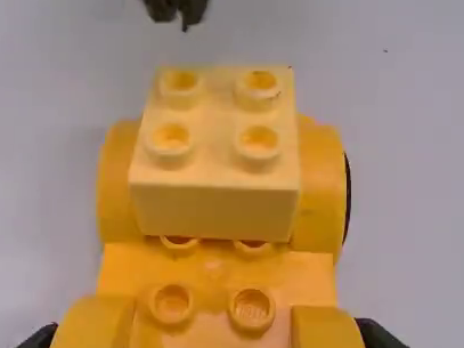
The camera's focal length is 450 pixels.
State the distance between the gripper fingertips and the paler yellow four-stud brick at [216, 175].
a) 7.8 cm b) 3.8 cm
b
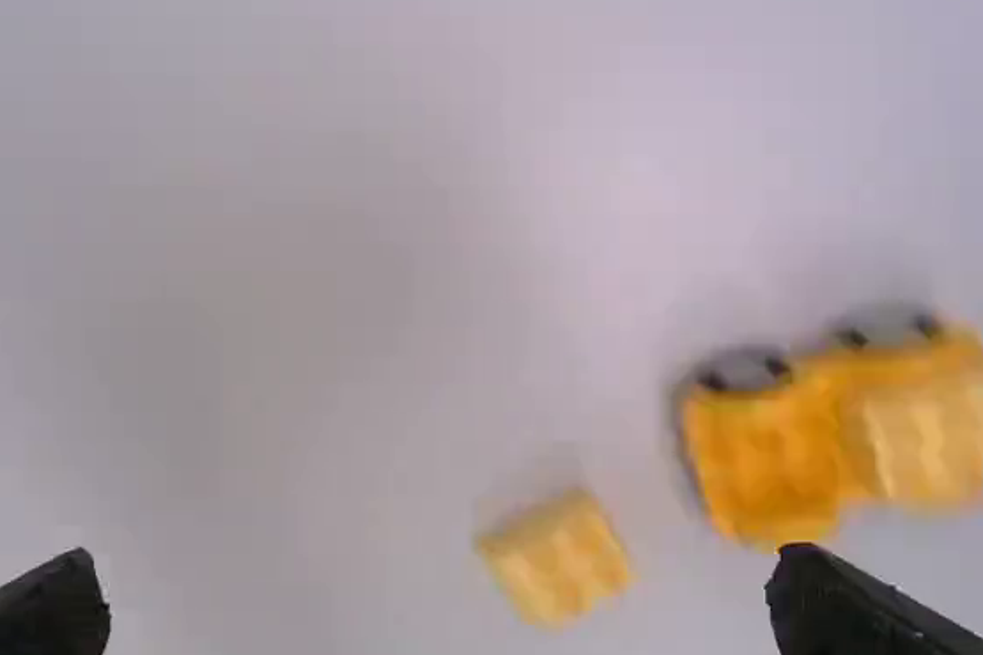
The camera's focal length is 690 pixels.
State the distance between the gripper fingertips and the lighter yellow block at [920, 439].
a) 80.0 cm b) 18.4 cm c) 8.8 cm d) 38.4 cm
b
